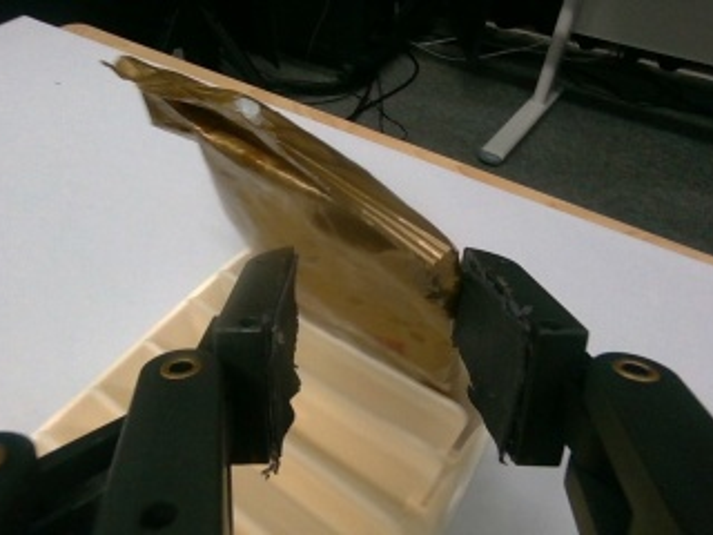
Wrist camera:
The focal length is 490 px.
Query: From where this photo was taken, how far away is the spot at pixel [571, 85]?
Result: Around 171.5 cm.
Query: Locate a brown foil pouch and estimate the distance from the camera (cm).
Result: [326, 244], 10.3 cm
